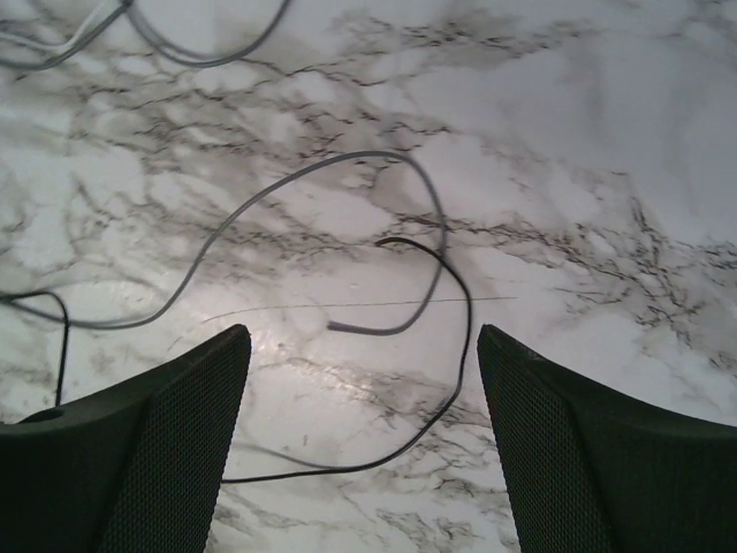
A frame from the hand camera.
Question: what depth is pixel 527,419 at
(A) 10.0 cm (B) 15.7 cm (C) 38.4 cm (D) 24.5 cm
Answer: A

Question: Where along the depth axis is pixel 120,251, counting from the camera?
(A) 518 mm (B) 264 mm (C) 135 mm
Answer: B

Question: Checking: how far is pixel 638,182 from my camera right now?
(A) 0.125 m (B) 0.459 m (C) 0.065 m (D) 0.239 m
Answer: D

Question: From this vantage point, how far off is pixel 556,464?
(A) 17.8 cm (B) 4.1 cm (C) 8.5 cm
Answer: C

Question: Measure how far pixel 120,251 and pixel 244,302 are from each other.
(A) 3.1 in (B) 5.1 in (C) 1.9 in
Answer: A

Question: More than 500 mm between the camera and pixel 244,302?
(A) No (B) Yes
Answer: A

